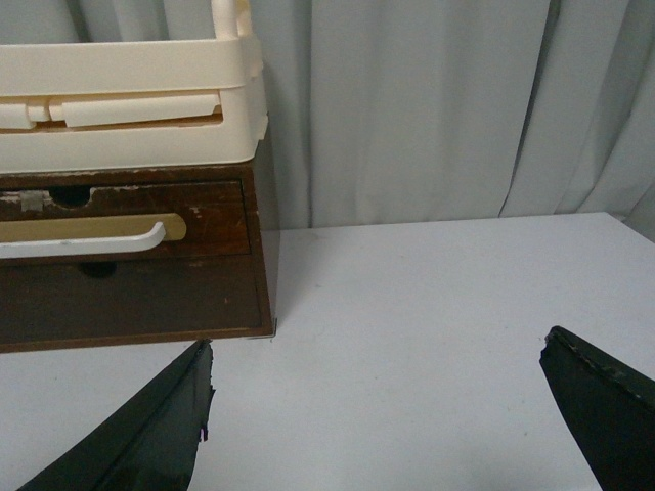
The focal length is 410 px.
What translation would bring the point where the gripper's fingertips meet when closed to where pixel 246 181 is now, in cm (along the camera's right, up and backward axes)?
(-8.5, 8.8, -28.6)

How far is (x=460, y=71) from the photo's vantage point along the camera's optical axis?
1.892 feet

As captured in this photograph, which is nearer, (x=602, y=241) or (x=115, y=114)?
(x=115, y=114)

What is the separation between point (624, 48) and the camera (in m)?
0.58

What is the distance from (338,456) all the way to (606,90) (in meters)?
0.65

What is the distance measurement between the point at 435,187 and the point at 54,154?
53.4cm

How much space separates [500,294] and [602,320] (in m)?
0.12

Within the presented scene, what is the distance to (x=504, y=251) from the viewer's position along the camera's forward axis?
2.153ft

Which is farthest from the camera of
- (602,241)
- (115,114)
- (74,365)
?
(602,241)

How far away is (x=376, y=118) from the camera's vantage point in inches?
23.92

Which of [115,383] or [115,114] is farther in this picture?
[115,383]

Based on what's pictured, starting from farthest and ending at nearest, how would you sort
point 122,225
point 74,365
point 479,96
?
point 479,96 → point 74,365 → point 122,225

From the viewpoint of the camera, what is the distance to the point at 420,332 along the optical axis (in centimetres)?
49.9

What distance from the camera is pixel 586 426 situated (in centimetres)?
8.5

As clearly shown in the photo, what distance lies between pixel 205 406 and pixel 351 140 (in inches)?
22.52

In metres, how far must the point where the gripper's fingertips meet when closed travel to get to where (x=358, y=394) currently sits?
0.34

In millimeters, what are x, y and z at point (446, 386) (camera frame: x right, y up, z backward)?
(125, -143, -426)

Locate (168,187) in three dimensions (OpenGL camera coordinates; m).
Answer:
(-0.150, 0.059, -0.381)

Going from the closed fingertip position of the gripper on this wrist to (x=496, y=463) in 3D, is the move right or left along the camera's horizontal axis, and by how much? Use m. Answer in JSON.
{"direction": "right", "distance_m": 0.139}

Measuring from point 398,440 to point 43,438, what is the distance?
1.096 feet

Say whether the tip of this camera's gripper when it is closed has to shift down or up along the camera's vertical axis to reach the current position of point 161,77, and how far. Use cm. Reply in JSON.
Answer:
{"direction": "up", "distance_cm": 16.6}

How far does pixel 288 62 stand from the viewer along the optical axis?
56.6cm

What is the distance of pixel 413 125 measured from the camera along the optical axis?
61.8 centimetres

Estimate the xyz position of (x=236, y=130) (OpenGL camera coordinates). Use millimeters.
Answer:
(-81, 107, -363)

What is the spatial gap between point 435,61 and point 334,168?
0.693 feet

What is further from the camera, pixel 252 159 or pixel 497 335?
pixel 497 335

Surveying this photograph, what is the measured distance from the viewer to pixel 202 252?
1.375 feet
